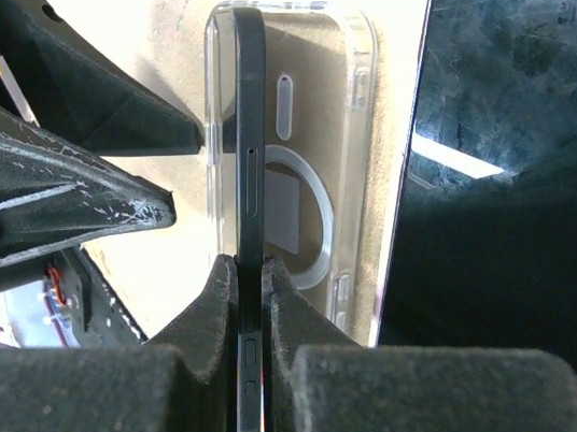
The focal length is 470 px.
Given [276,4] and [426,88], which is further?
[276,4]

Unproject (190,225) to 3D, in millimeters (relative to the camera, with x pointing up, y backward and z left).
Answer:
(-5, -241, 51)

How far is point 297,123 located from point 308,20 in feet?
0.11

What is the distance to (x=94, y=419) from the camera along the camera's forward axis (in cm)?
3.0

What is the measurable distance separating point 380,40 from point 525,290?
0.07 meters

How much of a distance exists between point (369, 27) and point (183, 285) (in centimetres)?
18.3

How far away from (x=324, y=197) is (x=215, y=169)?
0.06m

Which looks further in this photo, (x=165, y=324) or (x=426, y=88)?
(x=165, y=324)

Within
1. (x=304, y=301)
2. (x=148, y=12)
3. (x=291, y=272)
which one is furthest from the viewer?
(x=148, y=12)

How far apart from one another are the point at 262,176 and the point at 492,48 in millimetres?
61

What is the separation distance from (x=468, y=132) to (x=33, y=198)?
142 millimetres

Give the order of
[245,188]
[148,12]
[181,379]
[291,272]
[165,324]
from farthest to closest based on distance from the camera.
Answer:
[165,324] > [148,12] > [291,272] > [245,188] > [181,379]

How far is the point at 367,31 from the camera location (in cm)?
13.3

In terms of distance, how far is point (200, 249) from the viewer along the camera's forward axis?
9.38 inches

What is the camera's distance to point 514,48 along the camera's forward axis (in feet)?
0.32

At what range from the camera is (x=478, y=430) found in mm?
32

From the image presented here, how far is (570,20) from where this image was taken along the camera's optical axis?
8.8cm

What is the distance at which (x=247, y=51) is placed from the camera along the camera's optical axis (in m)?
0.11

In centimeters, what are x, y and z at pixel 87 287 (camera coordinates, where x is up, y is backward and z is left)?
(-6.2, -39.3, 17.4)

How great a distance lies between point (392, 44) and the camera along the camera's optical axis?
0.13m

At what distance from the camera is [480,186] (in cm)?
11.0

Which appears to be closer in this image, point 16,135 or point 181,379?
point 181,379

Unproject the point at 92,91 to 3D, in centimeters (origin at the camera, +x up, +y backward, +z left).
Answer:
(5.2, -19.0, 8.2)
